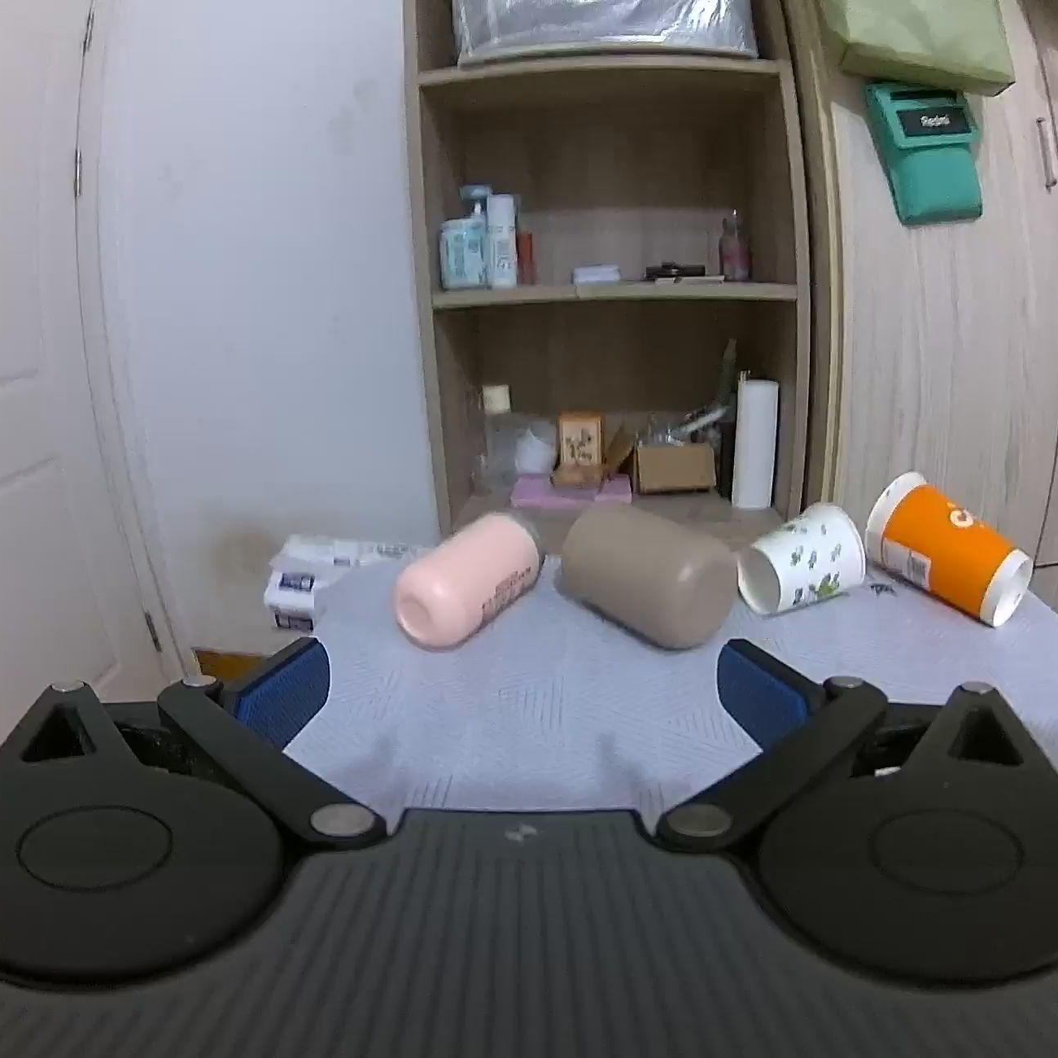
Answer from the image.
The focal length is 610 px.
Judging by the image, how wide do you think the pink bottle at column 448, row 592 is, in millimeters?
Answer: 59 millimeters.
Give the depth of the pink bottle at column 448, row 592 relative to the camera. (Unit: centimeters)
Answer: 37.2 centimeters.
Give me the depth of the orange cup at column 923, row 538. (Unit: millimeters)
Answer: 389 millimeters.
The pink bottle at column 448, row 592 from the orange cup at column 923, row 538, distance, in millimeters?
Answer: 355 millimeters.
